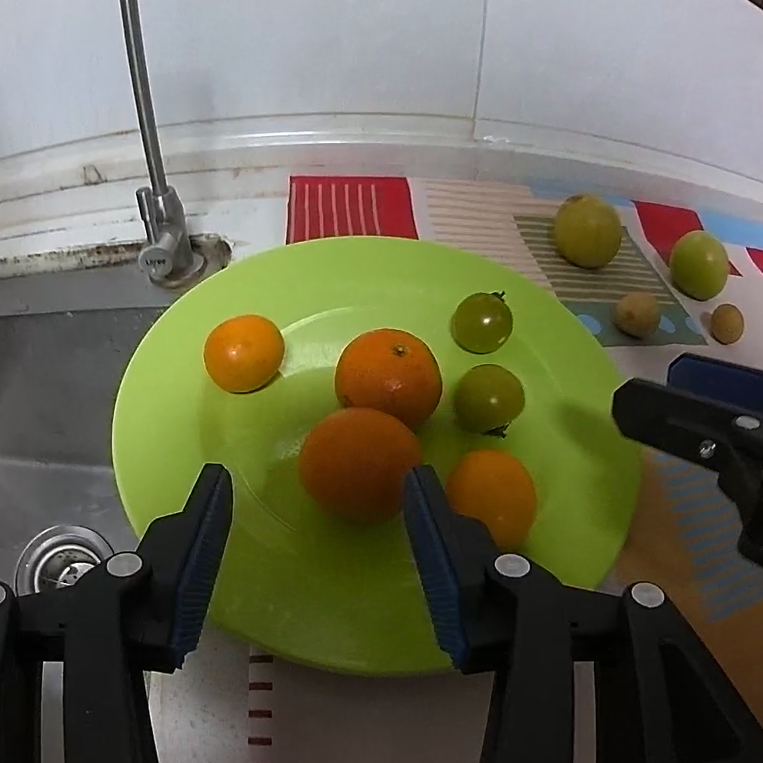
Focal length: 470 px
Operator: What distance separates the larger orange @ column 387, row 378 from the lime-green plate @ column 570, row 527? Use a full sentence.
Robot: The direct distance between the larger orange @ column 387, row 378 and the lime-green plate @ column 570, row 527 works out to 8.7 centimeters.
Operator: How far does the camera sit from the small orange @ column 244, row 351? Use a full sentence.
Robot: From where the picture was taken, the small orange @ column 244, row 351 is about 18.6 centimeters away.
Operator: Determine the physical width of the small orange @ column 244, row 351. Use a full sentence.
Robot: The width of the small orange @ column 244, row 351 is 3.4 centimeters.
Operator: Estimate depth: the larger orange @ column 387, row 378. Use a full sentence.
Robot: Relative to the camera, the larger orange @ column 387, row 378 sits at a depth of 16.8 centimeters.
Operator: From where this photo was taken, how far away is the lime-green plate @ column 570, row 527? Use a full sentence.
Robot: The lime-green plate @ column 570, row 527 appears at a camera distance of 14.4 centimeters.
